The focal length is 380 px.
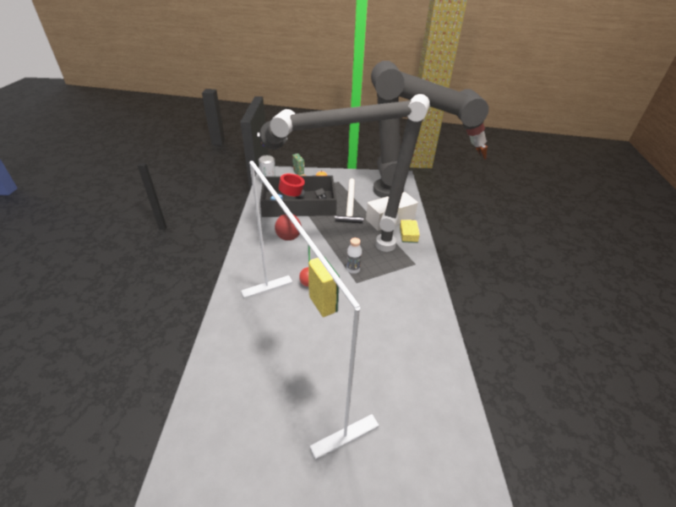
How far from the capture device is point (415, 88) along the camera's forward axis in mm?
1363

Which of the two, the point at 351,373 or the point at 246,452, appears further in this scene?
the point at 246,452

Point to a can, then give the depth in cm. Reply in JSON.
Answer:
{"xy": [267, 166], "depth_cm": 162.0}

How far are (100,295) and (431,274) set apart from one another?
1.982 metres

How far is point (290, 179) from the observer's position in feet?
5.168

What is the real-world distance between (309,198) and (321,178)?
0.100 metres

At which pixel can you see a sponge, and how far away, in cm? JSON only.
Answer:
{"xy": [409, 231], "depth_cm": 139.3}

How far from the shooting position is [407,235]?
1.383 metres

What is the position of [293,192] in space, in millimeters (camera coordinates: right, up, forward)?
(-180, 248, 1519)

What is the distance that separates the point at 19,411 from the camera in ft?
5.524

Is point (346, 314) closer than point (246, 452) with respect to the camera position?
No

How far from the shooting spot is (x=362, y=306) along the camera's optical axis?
1155mm

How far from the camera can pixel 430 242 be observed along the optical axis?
1.413m

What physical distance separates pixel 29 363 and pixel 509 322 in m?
2.550

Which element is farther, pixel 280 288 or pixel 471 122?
pixel 471 122

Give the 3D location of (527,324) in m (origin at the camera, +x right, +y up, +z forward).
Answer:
(1.095, -0.407, 2.164)

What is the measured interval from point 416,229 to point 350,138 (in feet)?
5.367

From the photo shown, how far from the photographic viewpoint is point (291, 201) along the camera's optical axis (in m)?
1.465

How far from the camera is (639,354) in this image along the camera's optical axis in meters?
2.025
